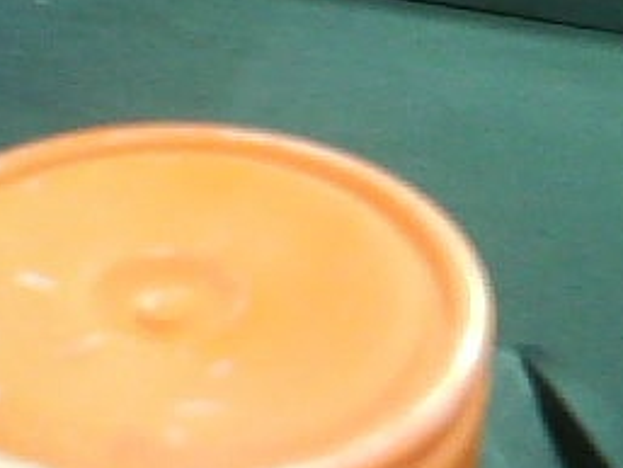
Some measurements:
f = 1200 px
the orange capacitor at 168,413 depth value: 7.2 centimeters
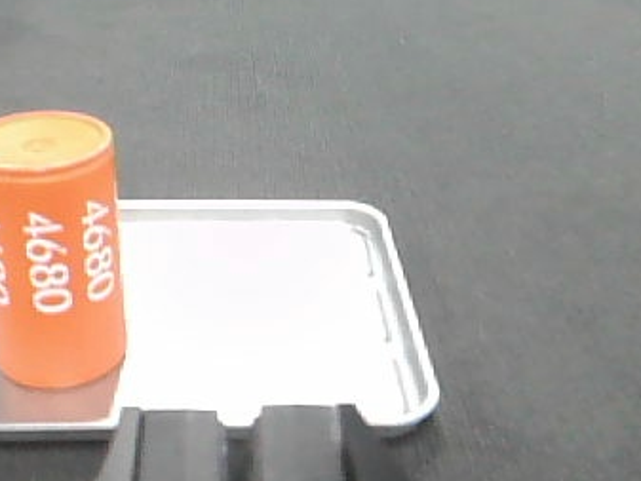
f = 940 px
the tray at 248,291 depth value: 36.4 centimeters
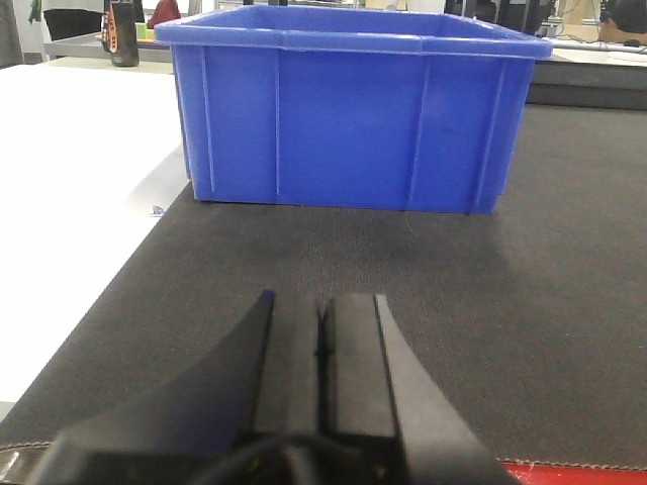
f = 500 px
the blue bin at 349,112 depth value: 46.8 centimeters
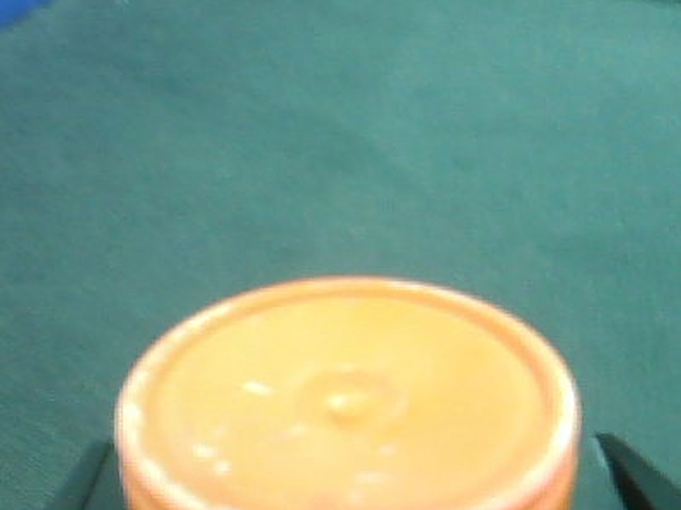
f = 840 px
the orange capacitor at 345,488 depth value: 7.1 centimeters
